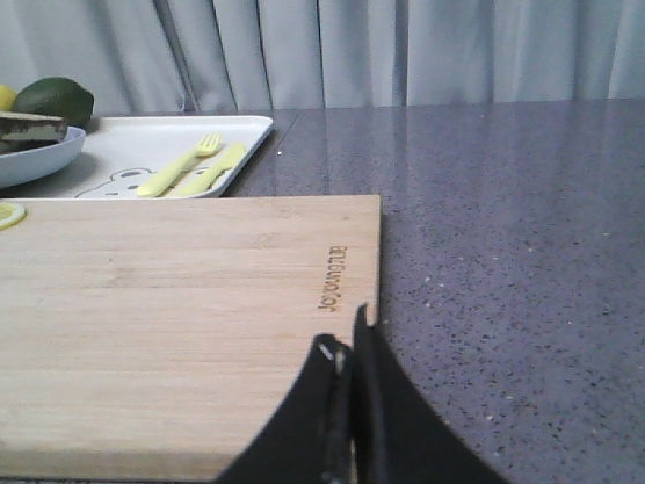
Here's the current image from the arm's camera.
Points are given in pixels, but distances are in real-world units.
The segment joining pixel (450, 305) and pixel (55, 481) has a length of 7.7 inches.
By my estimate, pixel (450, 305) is 12.0 inches from the camera.
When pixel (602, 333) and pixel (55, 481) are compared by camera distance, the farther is pixel (602, 333).
